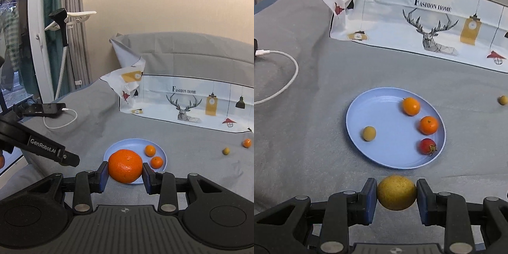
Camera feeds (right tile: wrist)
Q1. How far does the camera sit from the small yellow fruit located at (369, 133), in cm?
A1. About 39.2cm.

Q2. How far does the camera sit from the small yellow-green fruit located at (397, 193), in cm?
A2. About 12.8cm.

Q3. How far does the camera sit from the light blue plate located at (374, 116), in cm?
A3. About 43.8cm.

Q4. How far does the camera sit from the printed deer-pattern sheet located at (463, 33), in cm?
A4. About 69.8cm.

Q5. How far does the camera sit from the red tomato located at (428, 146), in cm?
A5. About 40.2cm.

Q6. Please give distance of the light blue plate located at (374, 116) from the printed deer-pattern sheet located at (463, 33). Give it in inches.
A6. 19.4in or so.

